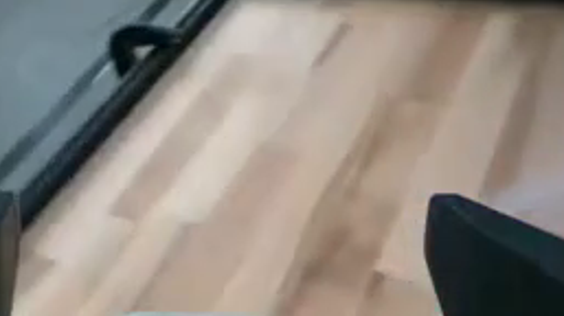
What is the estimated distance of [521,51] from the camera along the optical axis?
2.380 ft

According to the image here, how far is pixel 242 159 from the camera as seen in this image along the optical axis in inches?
25.96

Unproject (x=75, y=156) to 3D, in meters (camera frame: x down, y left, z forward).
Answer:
(-0.001, 0.205, 0.685)

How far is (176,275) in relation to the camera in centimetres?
56.1

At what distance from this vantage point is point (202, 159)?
0.67 metres

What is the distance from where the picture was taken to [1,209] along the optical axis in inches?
3.69

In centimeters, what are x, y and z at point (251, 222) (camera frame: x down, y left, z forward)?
(5.2, 2.8, 59.6)

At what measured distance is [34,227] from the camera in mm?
623

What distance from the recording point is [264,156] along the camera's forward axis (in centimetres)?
65.5

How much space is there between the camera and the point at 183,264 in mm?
568

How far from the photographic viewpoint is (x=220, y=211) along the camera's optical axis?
609 mm

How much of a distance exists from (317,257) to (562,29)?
36.0 centimetres

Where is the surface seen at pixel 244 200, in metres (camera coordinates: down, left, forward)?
(0.036, 0.034, 0.615)

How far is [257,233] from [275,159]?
0.09 meters
